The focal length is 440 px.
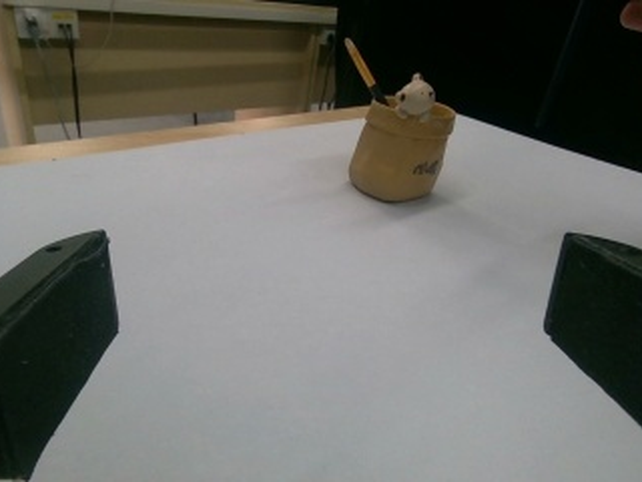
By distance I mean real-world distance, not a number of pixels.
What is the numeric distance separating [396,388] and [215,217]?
0.600 feet

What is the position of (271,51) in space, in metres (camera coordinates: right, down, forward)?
(-0.209, -0.796, 1.813)

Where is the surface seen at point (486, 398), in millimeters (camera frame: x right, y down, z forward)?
(79, 76, 216)

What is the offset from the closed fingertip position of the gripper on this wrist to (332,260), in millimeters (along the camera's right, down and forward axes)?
(7, 11, 186)

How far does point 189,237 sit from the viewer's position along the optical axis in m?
0.29

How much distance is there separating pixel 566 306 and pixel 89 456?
0.535 ft

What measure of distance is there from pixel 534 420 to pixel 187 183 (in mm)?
294

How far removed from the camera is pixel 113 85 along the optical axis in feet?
4.78

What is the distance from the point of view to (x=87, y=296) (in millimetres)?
77

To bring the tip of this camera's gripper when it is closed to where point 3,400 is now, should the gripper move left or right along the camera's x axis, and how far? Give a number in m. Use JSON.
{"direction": "left", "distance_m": 0.043}

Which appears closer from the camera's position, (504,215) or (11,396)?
(11,396)

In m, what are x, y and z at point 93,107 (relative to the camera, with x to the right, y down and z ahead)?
(-0.793, -0.465, 1.449)

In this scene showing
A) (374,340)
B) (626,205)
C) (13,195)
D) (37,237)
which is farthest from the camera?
(626,205)

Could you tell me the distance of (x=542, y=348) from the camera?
0.840 ft

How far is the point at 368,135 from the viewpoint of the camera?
384 millimetres

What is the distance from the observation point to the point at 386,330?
9.67 inches

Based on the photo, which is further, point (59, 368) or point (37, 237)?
point (37, 237)

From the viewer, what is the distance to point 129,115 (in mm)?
1548

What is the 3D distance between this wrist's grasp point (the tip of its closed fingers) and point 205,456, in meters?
0.11

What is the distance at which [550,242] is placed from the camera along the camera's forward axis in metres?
0.38

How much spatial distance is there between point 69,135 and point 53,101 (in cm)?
12.1

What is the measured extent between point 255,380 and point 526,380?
0.14m

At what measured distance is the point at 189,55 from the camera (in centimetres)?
158.8

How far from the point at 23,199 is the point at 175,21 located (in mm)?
1443

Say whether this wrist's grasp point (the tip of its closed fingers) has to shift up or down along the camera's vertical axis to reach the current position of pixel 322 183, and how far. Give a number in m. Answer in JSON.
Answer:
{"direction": "up", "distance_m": 0.055}

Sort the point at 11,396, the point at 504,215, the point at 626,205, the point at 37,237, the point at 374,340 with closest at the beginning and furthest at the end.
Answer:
1. the point at 11,396
2. the point at 374,340
3. the point at 37,237
4. the point at 504,215
5. the point at 626,205

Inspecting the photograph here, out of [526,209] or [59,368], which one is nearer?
[59,368]
